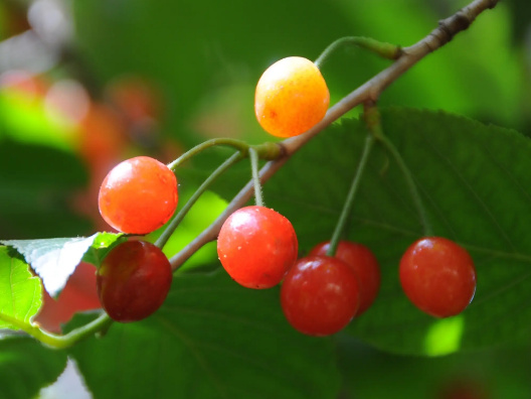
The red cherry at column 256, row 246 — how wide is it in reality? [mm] 13 mm
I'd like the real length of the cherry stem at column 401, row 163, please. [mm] 26 mm
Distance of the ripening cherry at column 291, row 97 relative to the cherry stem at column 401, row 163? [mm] 30 mm
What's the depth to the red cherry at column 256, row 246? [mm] 187 mm
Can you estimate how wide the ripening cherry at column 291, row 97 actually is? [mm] 13 mm
